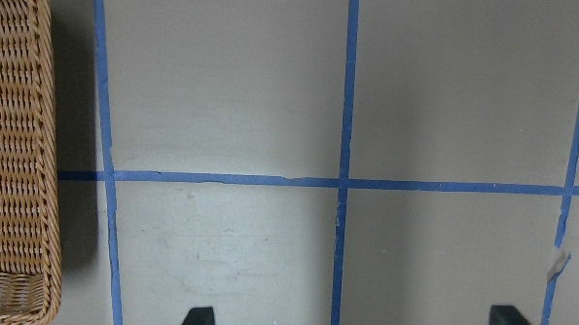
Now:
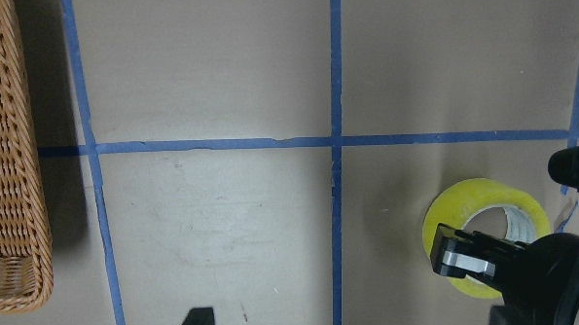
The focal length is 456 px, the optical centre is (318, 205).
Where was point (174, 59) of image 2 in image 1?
[196, 97]
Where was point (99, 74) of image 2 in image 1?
[124, 106]
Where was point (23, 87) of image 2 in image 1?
[53, 114]
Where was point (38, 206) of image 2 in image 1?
[54, 227]
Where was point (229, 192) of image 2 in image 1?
[237, 224]
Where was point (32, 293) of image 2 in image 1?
[39, 311]
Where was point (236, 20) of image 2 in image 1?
[258, 66]
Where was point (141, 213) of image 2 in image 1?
[151, 240]
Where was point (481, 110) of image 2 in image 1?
[481, 163]
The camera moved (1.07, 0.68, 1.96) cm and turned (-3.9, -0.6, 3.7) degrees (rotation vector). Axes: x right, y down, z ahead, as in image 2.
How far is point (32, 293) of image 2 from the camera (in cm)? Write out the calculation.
Match in image 1: (39, 311)
Lens distortion: small
With the camera's turn undone = (39, 311) rotated by (3.9, 0.6, -3.7) degrees = (56, 295)
Shift in x = 56 - 32 = 24 px
Pixels from centre = 56 - 318 = -262 px
Depth = (focal length * move right - pixels from centre * move ahead) / shift = (456 * 1.07 - (-262) * 1.96) / 24 = (487.92 - (-513.52)) / 24 = 1001.44 / 24 = 41.7 cm
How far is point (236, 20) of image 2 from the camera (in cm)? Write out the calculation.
Match in image 1: (258, 66)
Lens distortion: small
With the camera's turn undone = (258, 66) rotated by (3.9, 0.6, -3.7) degrees = (251, 36)
Shift in y = 36 - 20 = 16 px
Pixels from centre = 36 - 205 = -169 px
Depth = (focal length * move down - pixels from centre * move ahead) / shift = (456 * 0.68 - (-169) * 1.96) / 16 = (310.08 - (-331.24)) / 16 = 641.32 / 16 = 40.1 cm
